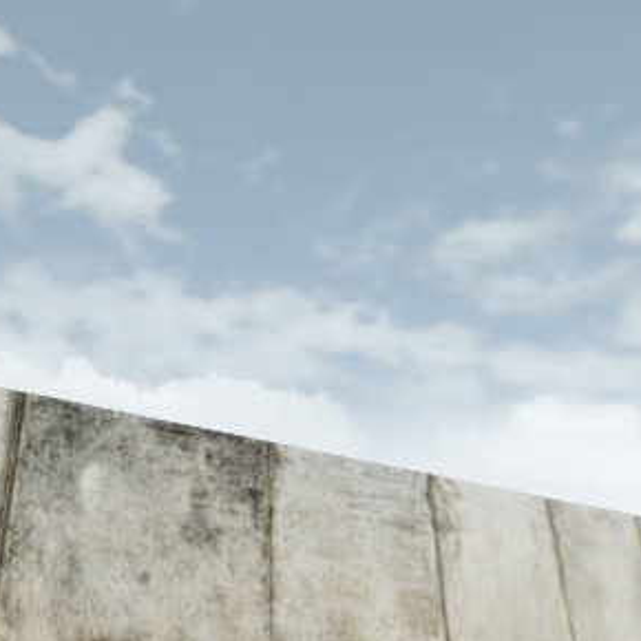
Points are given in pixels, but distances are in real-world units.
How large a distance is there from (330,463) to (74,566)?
1.47 meters

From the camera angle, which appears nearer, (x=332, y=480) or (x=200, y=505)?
(x=200, y=505)

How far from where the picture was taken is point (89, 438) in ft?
9.01

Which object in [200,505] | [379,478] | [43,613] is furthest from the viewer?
[379,478]

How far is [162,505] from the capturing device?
291cm

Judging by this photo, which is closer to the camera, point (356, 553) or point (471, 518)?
point (356, 553)

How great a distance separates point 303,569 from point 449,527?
116 centimetres

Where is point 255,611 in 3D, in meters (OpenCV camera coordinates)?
(-0.31, 1.22, 3.11)

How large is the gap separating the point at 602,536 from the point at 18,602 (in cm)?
425

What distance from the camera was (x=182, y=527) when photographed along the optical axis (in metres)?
2.95

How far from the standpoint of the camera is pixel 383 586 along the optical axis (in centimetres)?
371

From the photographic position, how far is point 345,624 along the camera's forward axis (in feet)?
11.4

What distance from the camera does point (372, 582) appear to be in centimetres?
367

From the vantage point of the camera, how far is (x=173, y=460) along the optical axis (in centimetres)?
301

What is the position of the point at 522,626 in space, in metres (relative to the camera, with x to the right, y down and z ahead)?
(1.09, 1.72, 4.44)

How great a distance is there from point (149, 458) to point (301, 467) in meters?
0.87

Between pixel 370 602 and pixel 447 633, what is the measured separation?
59cm

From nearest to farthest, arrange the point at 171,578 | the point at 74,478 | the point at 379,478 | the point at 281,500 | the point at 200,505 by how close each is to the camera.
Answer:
the point at 74,478 → the point at 171,578 → the point at 200,505 → the point at 281,500 → the point at 379,478

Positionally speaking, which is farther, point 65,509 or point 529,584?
point 529,584

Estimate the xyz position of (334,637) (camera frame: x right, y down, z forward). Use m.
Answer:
(0.02, 1.42, 3.39)

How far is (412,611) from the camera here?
12.5 feet

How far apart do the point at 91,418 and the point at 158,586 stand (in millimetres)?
693

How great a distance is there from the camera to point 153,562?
2.82m
